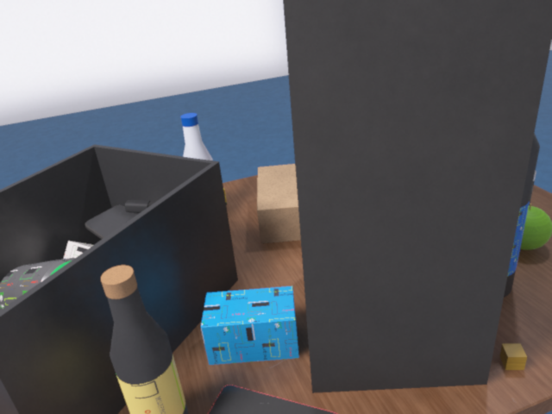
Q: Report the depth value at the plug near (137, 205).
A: About 749 millimetres.
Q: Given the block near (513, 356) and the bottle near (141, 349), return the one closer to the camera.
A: The bottle.
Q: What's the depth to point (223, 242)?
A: About 740 millimetres.
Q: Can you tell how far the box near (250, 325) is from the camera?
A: About 606 millimetres.
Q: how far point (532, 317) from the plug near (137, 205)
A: About 611 millimetres.
